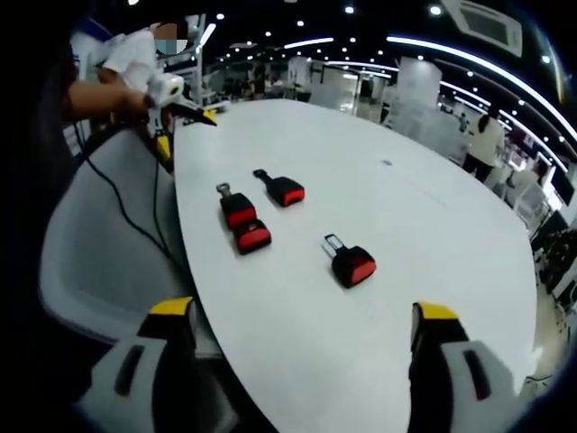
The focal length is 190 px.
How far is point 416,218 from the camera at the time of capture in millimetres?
358

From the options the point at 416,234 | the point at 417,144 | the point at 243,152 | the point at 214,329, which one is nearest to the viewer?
the point at 214,329

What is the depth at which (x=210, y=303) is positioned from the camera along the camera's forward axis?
208 mm

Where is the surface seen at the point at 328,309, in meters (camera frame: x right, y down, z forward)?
(0.042, 0.110, 0.215)

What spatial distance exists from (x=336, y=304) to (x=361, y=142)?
0.69 m

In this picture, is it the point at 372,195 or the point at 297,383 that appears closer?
the point at 297,383

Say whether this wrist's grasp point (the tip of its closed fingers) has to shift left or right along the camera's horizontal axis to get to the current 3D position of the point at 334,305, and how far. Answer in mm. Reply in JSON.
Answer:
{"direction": "right", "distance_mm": 46}

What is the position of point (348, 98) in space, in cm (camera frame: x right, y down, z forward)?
(137.5, -313.2, 404.7)

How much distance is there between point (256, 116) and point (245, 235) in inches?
37.23

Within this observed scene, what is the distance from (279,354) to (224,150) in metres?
0.58

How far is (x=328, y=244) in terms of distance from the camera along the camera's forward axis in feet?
0.97

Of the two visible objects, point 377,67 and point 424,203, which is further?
point 377,67

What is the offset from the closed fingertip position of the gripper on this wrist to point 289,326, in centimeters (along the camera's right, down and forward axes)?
(-1.0, 6.0, 7.2)

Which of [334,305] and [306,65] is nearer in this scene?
[334,305]

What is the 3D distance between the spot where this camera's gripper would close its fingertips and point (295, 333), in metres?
0.09

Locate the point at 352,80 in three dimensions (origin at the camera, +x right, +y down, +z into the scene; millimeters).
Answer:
(1531, -3693, 3875)

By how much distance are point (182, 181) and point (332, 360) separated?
476mm

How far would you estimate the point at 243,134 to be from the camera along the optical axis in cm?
68.2

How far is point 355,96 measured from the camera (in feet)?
13.22

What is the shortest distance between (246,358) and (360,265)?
0.18 metres

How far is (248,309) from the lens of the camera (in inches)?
8.20

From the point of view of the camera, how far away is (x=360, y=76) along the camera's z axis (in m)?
3.76

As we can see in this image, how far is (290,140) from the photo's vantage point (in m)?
0.64

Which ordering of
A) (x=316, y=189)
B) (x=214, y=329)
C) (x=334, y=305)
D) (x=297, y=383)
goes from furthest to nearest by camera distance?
(x=316, y=189)
(x=334, y=305)
(x=214, y=329)
(x=297, y=383)

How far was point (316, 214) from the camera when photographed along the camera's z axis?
347 millimetres

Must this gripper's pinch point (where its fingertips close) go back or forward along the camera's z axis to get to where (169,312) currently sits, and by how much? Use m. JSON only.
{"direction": "back", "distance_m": 0.048}

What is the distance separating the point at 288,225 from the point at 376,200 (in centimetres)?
21.2
